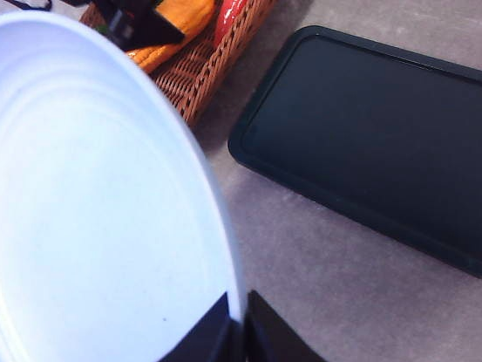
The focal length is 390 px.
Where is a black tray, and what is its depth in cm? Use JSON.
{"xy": [387, 134], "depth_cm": 34.9}
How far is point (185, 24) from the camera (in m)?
0.419
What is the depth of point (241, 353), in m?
0.101
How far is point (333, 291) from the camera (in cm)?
32.4
